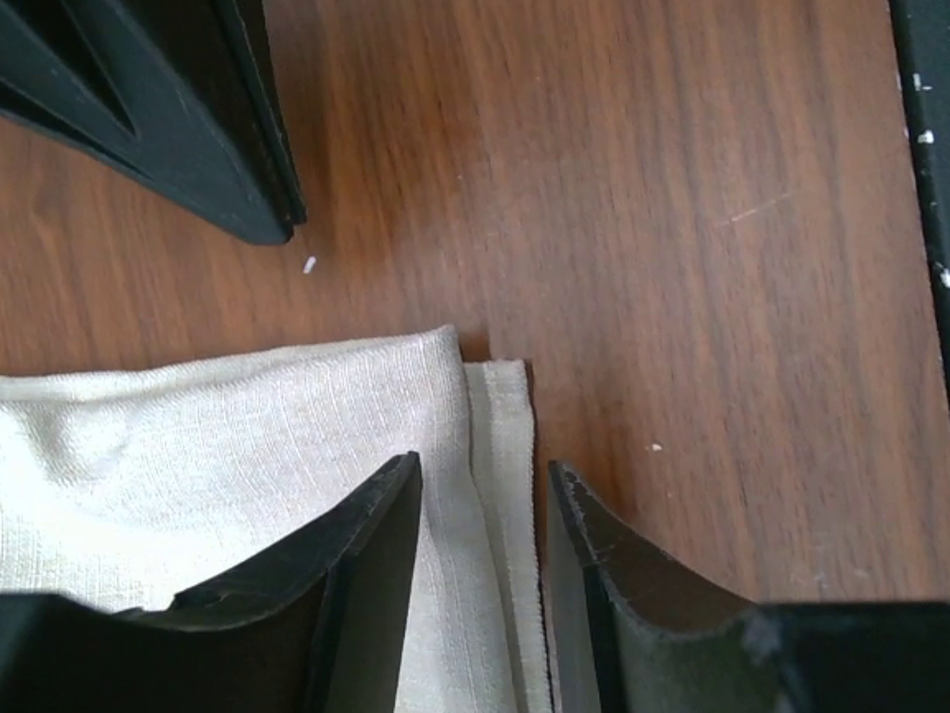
<question>Does the cloth at column 132, row 486 lie on the left-hand or right-hand side of the gripper?</question>
<answer>left</answer>
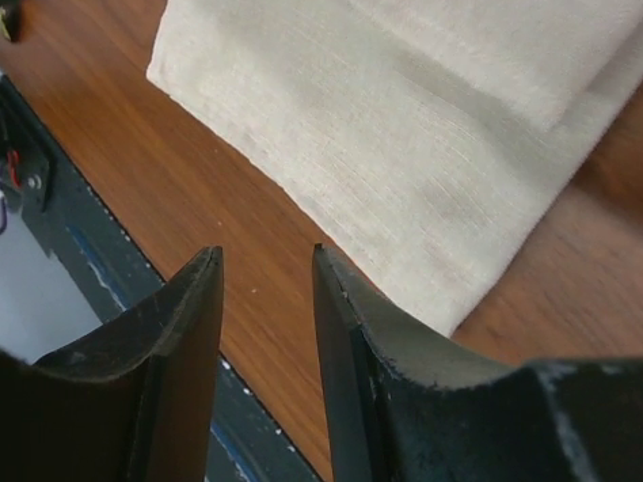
<question>Does the cloth at column 418, row 61 lie on the left-hand or right-hand side of the gripper?</question>
<answer>right</answer>
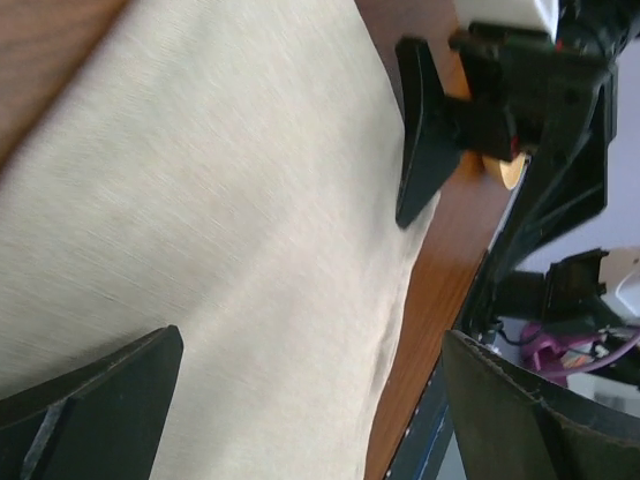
<question>Does the cloth at column 204, row 188 lie on the left-hand or right-hand side of the gripper?</question>
<answer>left</answer>
